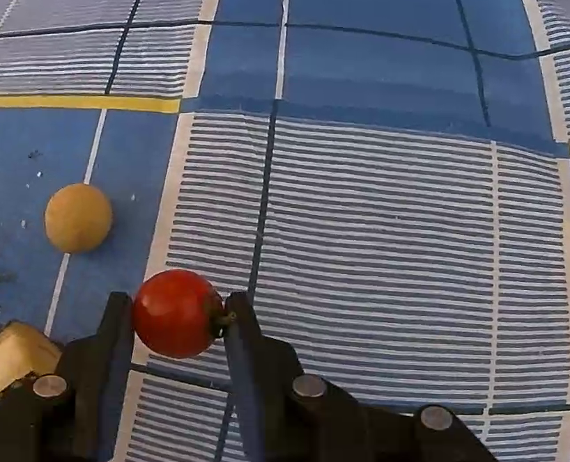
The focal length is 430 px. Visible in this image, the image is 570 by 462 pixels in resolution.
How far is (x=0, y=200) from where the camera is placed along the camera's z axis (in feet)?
0.530

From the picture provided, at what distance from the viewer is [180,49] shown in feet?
0.591

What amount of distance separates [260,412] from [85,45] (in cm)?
19.1

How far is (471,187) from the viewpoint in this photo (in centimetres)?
16.1

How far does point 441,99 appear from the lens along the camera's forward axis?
0.171 metres

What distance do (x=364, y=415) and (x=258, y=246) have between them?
0.286ft

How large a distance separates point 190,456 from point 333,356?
6.0cm

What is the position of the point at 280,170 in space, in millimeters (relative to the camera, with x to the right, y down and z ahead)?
(-2, -23, 163)

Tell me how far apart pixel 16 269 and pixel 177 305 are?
95mm

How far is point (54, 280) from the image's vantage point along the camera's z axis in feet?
0.498

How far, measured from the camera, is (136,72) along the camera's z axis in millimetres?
177

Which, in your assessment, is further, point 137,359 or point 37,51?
point 37,51

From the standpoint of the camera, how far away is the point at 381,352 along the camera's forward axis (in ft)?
0.472

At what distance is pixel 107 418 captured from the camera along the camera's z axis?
0.240 ft

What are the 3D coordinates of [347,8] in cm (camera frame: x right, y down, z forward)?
(3.5, -10.5, 18.6)

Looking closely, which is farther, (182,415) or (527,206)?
(527,206)

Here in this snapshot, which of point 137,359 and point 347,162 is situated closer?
point 137,359
